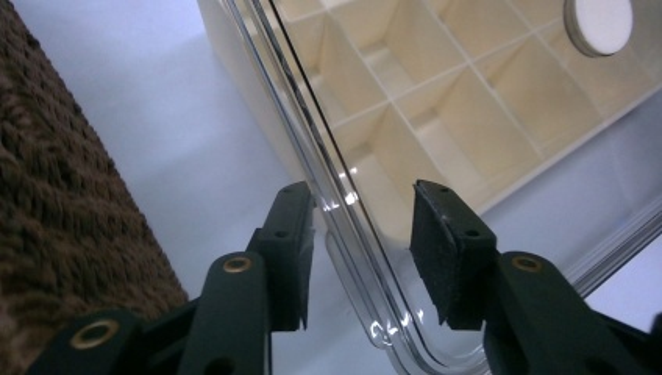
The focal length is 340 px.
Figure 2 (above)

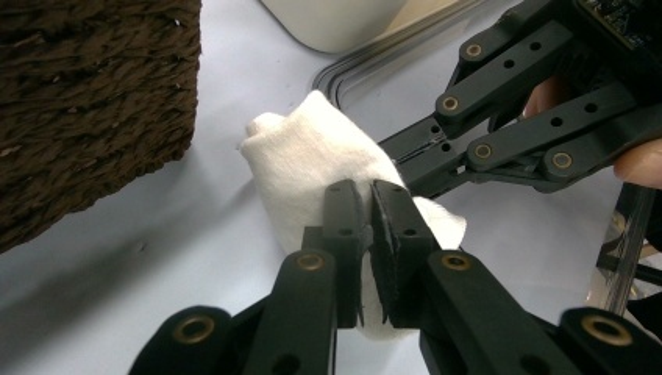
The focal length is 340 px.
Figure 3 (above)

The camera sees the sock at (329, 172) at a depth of 9.1 centimetres.
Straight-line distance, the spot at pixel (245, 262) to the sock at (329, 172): 5.5 centimetres.
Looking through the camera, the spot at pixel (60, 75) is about 6.8 centimetres away.
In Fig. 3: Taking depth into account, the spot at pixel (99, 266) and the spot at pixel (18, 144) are 4.6 centimetres apart.
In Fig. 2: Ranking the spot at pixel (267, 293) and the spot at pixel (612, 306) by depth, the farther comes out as the spot at pixel (612, 306).
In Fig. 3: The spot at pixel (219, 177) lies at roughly 13.3 centimetres from the camera.
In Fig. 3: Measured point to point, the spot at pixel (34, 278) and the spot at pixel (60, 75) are 6.6 centimetres apart.
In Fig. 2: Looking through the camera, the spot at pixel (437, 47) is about 20.6 centimetres away.
